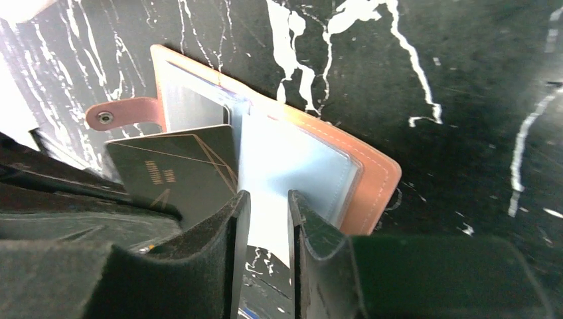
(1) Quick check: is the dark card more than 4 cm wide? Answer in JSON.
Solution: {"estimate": true}
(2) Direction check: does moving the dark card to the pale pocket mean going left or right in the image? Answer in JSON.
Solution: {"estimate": "right"}
